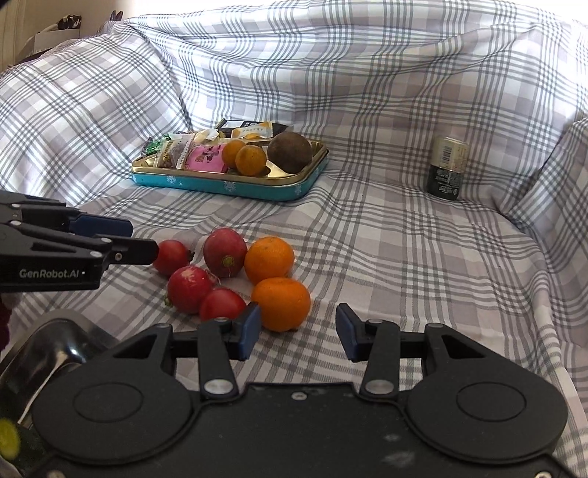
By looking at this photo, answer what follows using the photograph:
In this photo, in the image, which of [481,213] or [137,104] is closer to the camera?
[481,213]

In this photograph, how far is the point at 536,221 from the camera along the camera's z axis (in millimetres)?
279

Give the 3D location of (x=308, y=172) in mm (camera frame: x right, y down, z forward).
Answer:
(9, -92, 344)

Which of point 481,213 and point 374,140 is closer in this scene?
point 481,213

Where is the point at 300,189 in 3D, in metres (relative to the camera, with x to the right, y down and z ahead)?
(0.000, -0.066, 0.328)

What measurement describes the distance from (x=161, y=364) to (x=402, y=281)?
210mm

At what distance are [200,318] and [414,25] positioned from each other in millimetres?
491

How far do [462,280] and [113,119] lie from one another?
58.9cm

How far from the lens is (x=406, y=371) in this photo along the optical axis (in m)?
0.152

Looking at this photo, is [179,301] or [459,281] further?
[459,281]

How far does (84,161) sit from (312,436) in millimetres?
516

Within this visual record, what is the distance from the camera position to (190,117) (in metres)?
0.515

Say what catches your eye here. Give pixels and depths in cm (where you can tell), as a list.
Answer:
- tomato (171, 257): 21.3 cm
- shiny metal bowl (55, 343)

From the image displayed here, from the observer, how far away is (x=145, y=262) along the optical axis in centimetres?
17.0

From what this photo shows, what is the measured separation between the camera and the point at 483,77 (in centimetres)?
28.1

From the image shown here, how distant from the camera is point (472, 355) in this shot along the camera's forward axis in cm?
6.6

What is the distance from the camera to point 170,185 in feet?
1.170

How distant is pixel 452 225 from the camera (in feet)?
1.010
